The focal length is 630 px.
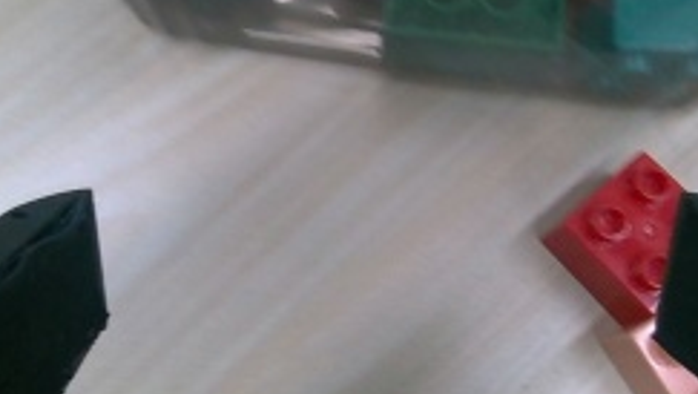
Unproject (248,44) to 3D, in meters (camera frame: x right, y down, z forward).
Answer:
(-0.032, -0.048, 0.196)

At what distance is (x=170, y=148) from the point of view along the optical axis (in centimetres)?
18.6

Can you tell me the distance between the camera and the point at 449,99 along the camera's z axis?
7.60 inches

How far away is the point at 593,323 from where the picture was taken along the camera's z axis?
0.567ft

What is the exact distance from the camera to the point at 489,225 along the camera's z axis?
0.181m

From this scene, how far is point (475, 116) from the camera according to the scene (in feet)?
0.628

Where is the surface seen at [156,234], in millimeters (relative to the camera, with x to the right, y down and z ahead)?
(-56, 11, 178)

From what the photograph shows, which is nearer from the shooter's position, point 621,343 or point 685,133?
point 621,343

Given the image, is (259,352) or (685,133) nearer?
(259,352)

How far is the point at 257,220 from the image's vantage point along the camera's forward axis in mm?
180

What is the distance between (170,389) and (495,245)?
0.098 m

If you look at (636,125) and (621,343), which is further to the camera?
(636,125)

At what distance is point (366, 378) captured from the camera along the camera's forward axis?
0.550 ft

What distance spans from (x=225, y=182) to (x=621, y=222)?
4.28 inches

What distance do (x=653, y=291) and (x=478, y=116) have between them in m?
0.069

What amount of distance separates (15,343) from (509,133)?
0.500 ft

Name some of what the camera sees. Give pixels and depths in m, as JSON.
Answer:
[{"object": "small red plastic brick", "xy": [621, 234], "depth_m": 0.158}, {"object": "wooden table", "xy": [291, 274], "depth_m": 0.176}]

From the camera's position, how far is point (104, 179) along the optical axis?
18.3 cm
